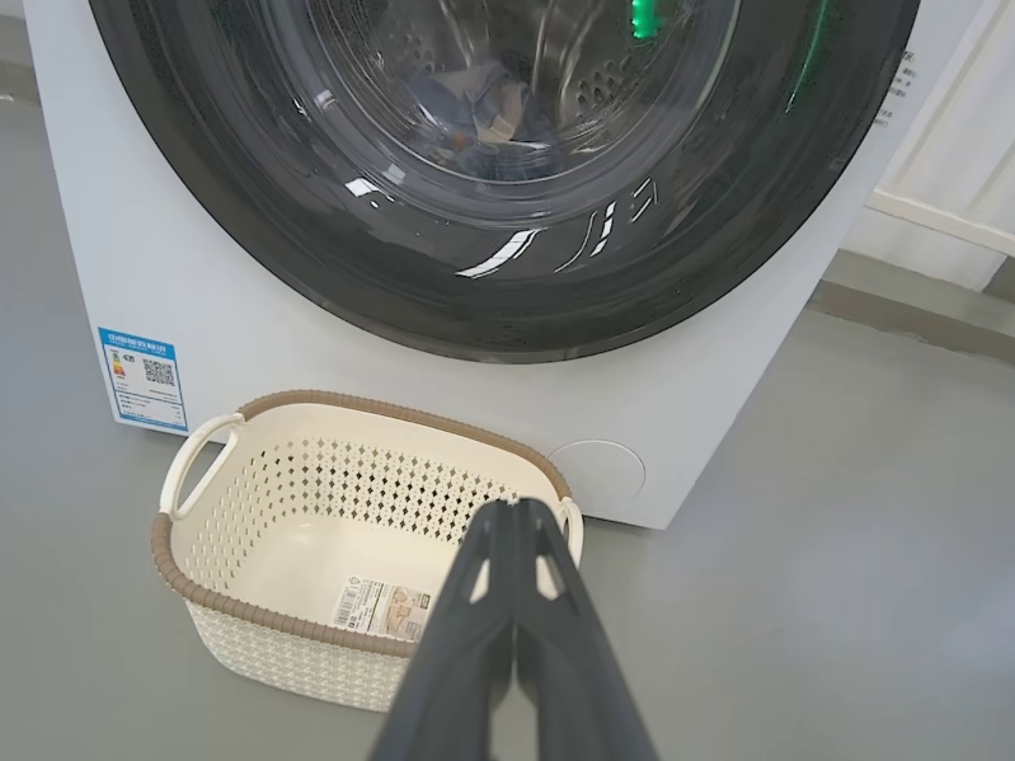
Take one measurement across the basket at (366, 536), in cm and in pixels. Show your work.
Physical size ≈ 22.9 cm
Edge pixels: (325, 699), (400, 408)
Apparent size = √((400 - 325)² + (699 - 408)²) = 301 px
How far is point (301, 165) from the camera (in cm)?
39.9
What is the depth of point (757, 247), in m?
0.40
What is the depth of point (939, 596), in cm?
69.7
